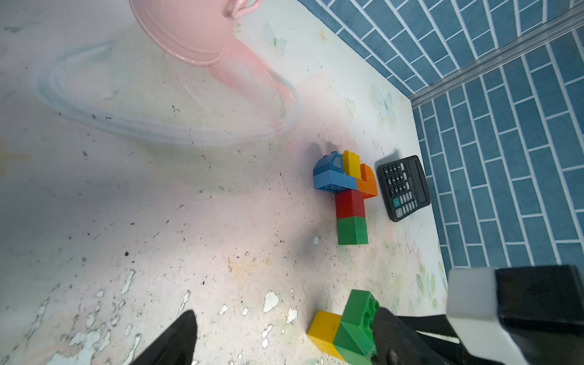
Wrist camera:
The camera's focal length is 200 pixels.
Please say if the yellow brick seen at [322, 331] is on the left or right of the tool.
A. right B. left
A
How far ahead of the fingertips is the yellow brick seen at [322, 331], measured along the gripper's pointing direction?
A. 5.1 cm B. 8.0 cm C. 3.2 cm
B
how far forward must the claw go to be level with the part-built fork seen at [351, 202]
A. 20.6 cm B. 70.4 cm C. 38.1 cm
A
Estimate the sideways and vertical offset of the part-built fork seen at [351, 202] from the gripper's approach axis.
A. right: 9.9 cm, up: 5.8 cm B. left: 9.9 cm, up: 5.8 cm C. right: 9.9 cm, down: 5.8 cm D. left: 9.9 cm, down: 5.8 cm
C
